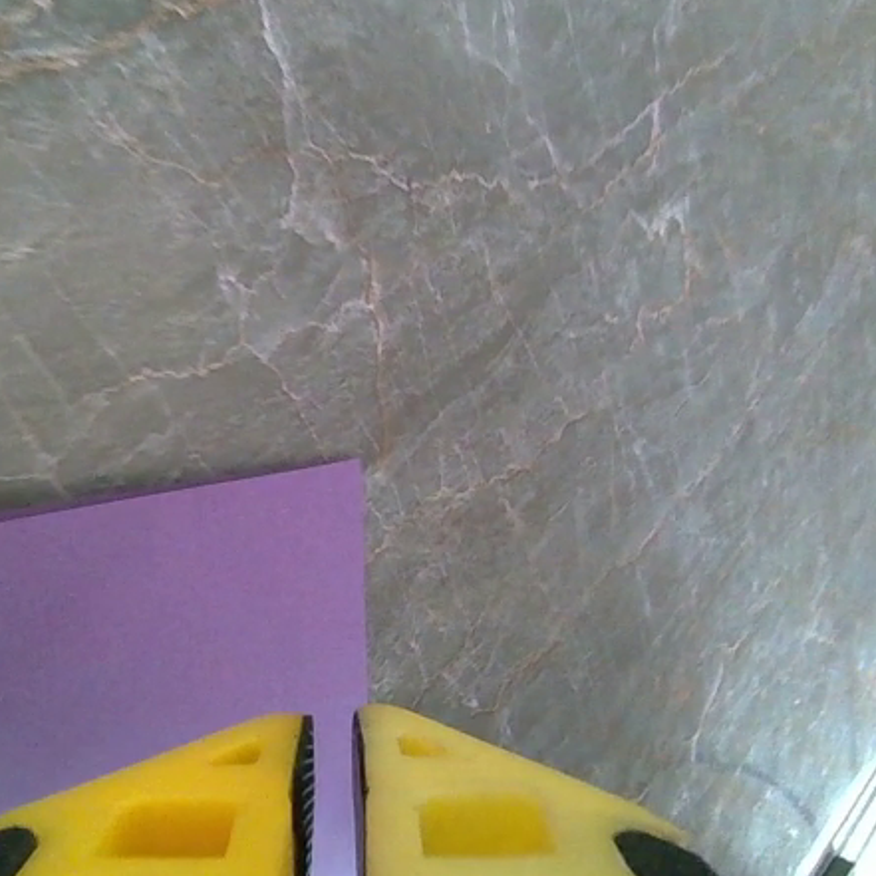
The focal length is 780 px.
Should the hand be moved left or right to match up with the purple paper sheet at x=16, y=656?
Left.
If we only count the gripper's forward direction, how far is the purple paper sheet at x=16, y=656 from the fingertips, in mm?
The purple paper sheet at x=16, y=656: 15 mm.
